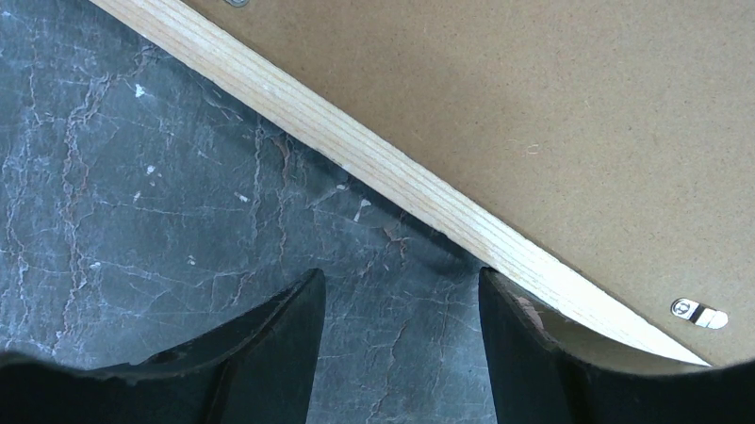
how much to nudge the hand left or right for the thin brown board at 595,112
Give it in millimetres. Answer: right by 66
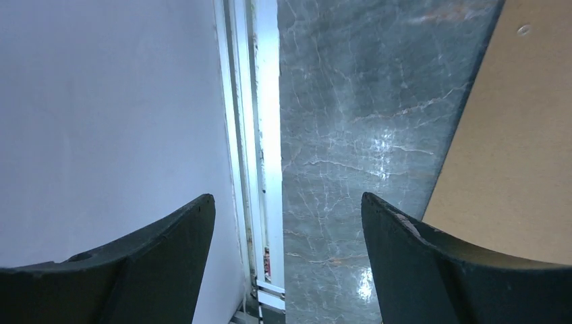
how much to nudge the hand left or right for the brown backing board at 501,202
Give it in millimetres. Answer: right by 140
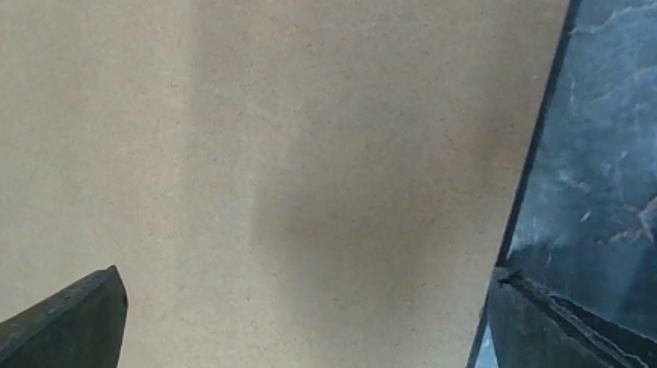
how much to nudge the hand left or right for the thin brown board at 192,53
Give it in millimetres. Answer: left by 32
